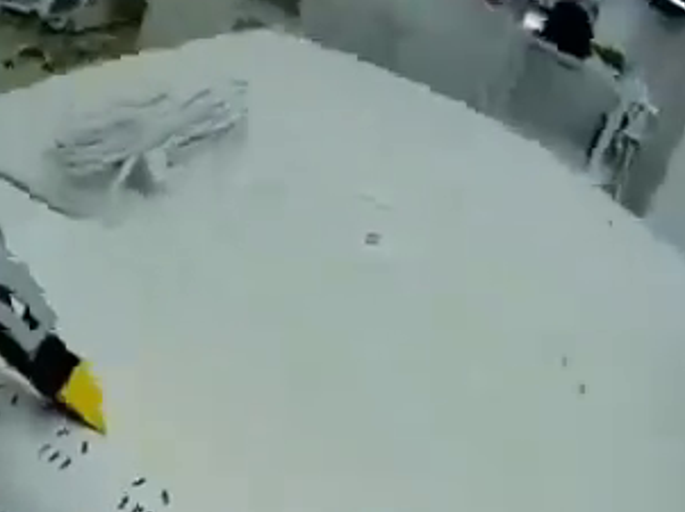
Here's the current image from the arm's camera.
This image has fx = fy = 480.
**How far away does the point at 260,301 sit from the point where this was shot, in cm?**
Seen from the camera, the point at 260,301 lies at a depth of 33.1 centimeters.

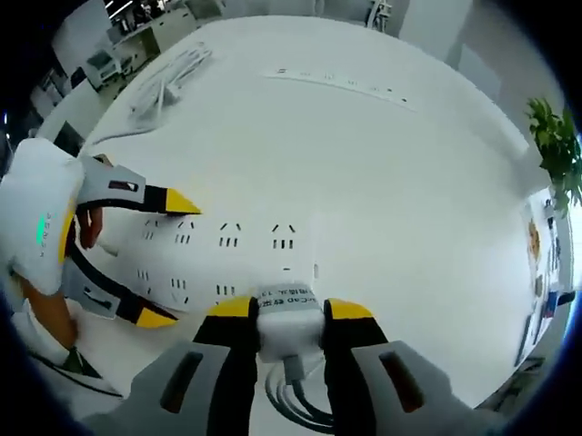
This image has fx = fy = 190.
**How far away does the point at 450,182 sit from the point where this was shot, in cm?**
Seen from the camera, the point at 450,182 lies at a depth of 21.3 centimeters.

